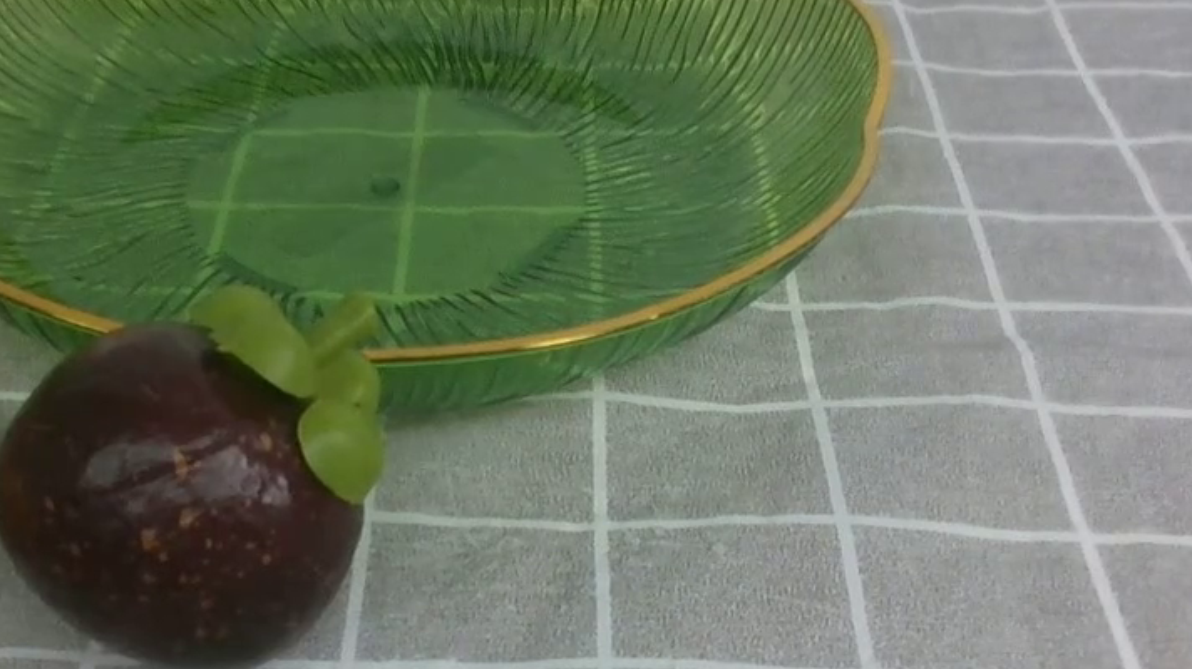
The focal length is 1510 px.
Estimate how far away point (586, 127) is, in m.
0.429
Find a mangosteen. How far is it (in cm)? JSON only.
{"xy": [188, 464], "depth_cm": 24.9}
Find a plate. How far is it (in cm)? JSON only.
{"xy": [462, 92], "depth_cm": 44.6}
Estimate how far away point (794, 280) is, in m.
0.374
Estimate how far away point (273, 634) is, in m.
0.268
